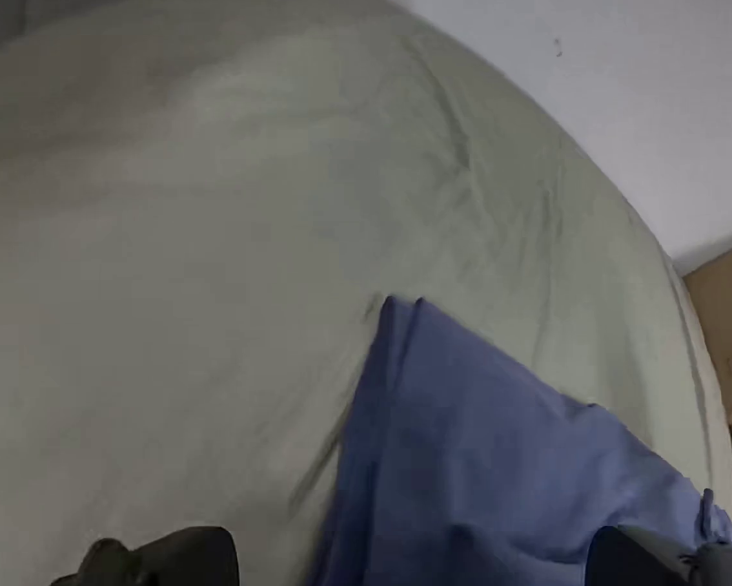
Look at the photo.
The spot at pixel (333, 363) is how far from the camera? Approximately 15.7cm.
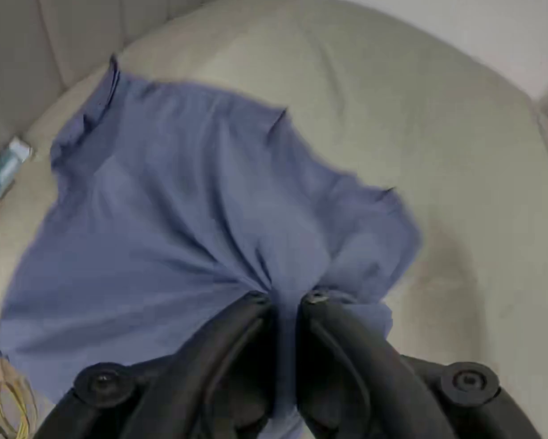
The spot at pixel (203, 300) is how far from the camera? Approximately 20.4cm.
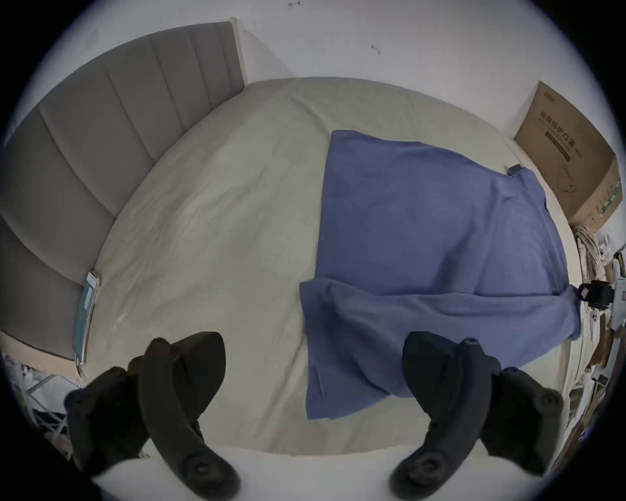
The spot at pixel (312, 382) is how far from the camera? Approximately 13.0cm.
